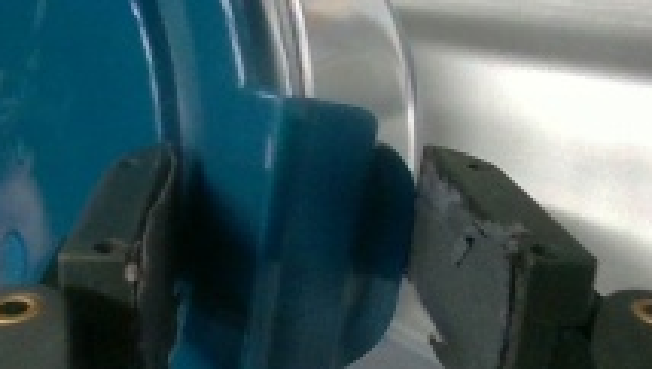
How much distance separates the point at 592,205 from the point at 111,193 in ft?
0.372

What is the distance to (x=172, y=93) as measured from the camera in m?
0.097

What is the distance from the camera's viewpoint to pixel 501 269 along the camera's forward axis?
0.076m

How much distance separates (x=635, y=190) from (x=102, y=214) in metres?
0.121

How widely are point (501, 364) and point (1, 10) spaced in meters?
0.148

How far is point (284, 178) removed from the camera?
0.273 ft

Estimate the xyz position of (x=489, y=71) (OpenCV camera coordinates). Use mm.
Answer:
(44, -31, 190)

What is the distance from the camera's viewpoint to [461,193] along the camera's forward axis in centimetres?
8.8

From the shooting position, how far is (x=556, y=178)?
0.163 meters

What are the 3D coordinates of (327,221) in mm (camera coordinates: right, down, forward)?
(0, 5, 88)

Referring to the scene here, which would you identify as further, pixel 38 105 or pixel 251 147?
pixel 38 105

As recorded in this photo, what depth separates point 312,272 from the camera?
0.089m

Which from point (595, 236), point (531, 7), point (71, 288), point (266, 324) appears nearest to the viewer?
point (71, 288)

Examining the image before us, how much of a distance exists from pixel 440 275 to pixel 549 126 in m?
0.091

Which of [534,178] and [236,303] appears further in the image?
[534,178]

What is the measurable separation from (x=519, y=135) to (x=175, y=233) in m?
0.109

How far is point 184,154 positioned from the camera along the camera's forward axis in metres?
0.095

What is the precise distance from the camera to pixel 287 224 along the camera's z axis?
8.5 cm

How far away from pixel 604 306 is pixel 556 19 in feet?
0.439

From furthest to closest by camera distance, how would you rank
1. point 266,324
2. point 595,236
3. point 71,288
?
point 595,236
point 266,324
point 71,288

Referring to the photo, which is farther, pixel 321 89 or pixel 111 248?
pixel 321 89

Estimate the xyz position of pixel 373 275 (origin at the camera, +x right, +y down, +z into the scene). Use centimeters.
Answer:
(0.7, 1.4, 10.4)

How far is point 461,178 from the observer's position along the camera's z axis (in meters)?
0.092
